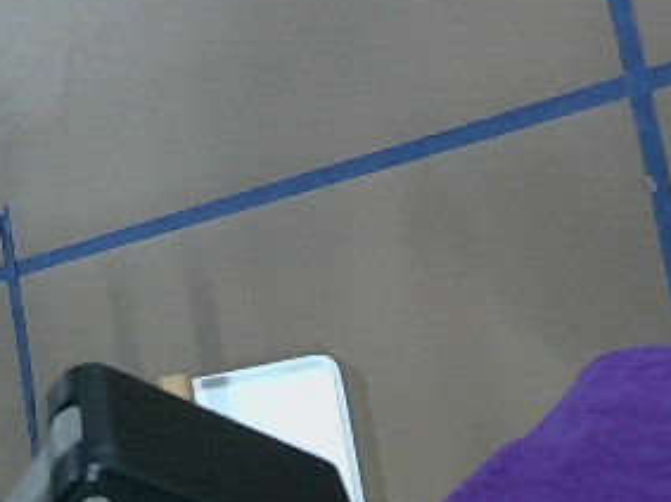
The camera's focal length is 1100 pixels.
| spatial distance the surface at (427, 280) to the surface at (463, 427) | 7 cm |
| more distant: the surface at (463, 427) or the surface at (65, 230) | The surface at (65, 230) |
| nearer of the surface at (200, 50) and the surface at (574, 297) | The surface at (574, 297) |
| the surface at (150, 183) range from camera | 63 cm |
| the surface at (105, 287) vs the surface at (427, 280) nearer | The surface at (427, 280) |
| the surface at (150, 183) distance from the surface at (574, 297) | 26 cm |
